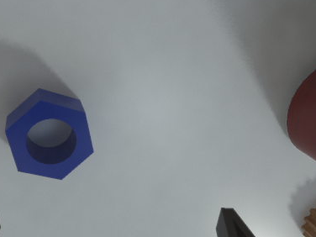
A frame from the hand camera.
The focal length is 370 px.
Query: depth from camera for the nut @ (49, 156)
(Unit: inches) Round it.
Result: 7
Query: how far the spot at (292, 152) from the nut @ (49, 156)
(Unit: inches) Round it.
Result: 6
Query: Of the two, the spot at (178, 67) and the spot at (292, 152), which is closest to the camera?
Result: spot at (178, 67)
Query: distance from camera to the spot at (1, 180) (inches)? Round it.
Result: 8
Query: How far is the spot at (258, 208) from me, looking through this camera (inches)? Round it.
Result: 11
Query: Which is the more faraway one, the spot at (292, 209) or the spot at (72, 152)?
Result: spot at (292, 209)
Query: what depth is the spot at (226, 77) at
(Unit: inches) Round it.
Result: 9
